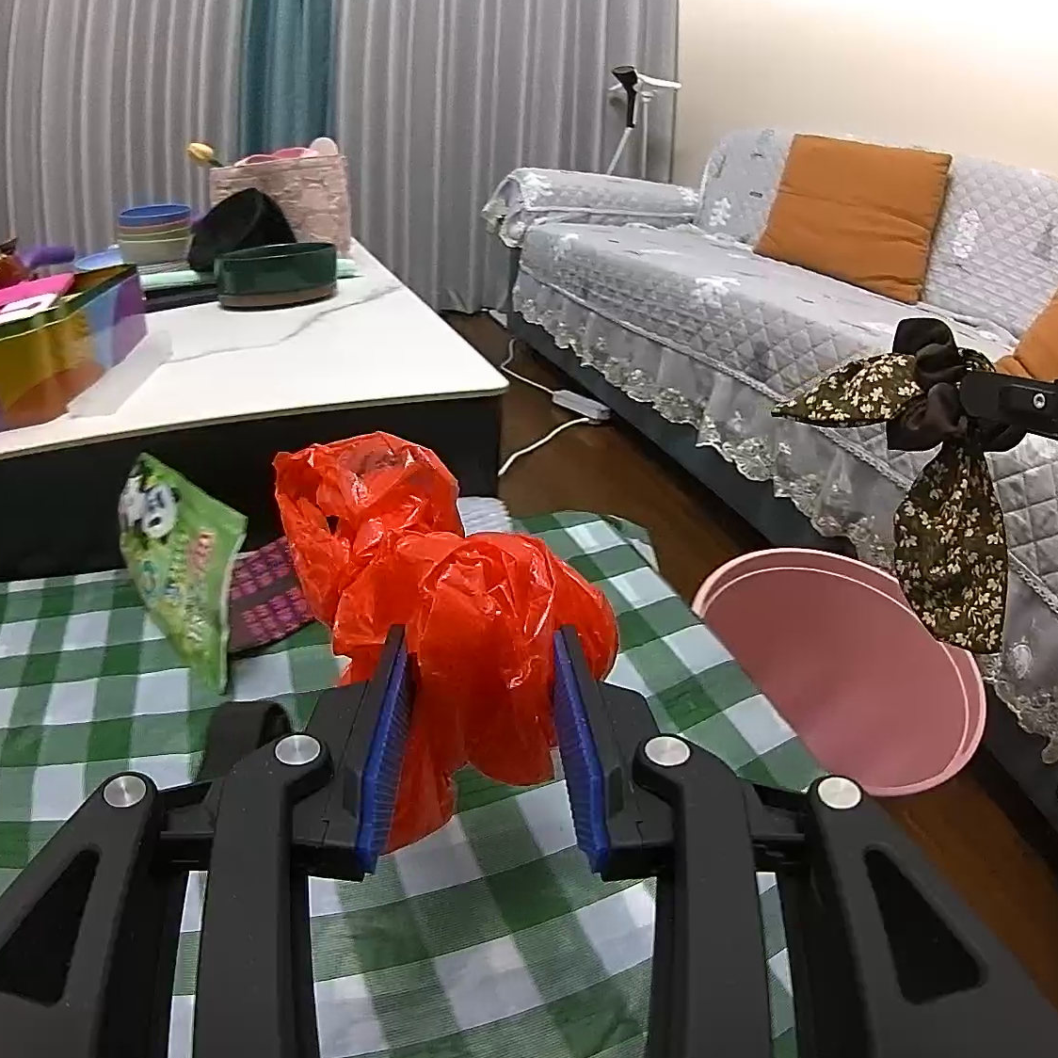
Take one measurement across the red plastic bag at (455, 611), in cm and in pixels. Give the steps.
Actual size ≈ 5.8 cm
Edges: (336, 652), (573, 571)
Size in pixels = sqrt((573 - 336)^2 + (652 - 571)^2) = 250 px
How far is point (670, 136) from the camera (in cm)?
201.8
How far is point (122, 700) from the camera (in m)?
0.249
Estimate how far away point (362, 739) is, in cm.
8.2
